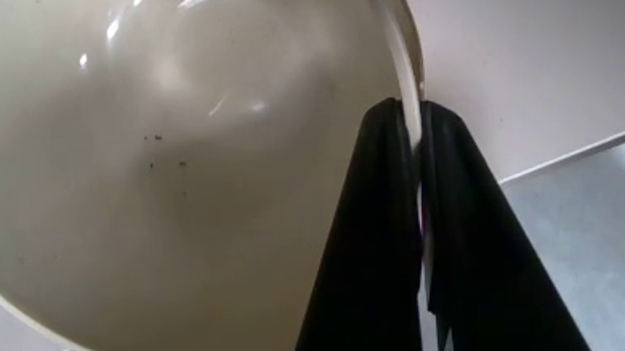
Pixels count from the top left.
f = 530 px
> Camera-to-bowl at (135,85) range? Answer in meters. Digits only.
0.203
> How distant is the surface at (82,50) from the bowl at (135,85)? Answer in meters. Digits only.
0.021
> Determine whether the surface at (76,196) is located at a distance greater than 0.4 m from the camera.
No.
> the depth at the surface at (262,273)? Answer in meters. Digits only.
0.187
